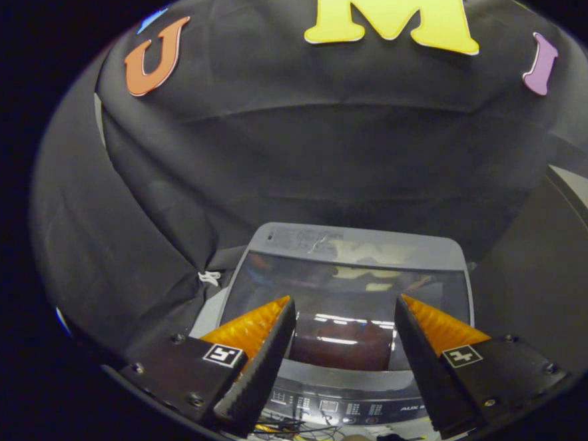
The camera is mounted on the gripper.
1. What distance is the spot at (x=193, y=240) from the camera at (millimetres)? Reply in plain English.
From where the picture was taken, the spot at (x=193, y=240) is about 849 millimetres away.
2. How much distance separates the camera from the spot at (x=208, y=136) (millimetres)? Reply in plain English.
The spot at (x=208, y=136) has a depth from the camera of 517 millimetres.
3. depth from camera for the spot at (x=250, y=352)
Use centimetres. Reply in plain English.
The range from the camera to the spot at (x=250, y=352) is 8.8 centimetres.
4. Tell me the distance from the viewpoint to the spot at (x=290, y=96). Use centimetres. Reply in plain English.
The range from the camera to the spot at (x=290, y=96) is 39.8 centimetres.
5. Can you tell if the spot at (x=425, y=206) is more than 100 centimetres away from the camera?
No.
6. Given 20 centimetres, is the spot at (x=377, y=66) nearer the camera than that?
No.
